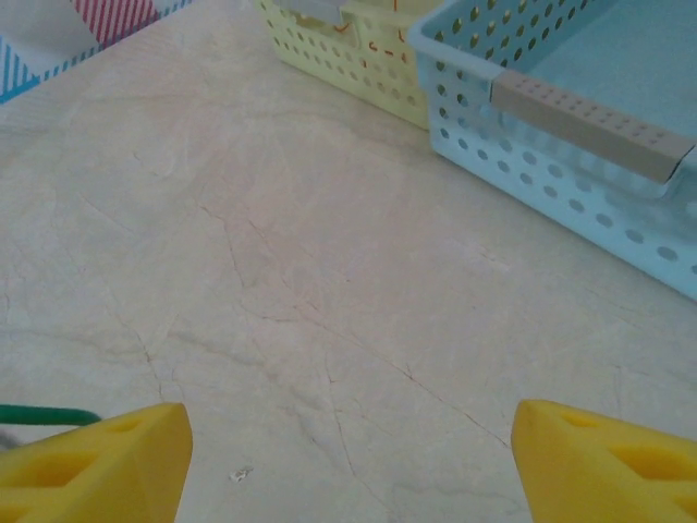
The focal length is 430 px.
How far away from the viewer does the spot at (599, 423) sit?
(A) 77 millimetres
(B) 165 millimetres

(A) 77 millimetres

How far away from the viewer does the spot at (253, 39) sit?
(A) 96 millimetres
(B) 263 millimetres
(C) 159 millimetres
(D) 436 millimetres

(D) 436 millimetres

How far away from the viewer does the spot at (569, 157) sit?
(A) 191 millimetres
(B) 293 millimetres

(A) 191 millimetres

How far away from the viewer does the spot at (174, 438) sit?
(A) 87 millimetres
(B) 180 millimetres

(A) 87 millimetres

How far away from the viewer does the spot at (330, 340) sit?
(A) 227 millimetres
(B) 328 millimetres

(A) 227 millimetres

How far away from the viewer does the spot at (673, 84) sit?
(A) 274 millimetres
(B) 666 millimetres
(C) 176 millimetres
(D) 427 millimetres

(A) 274 millimetres

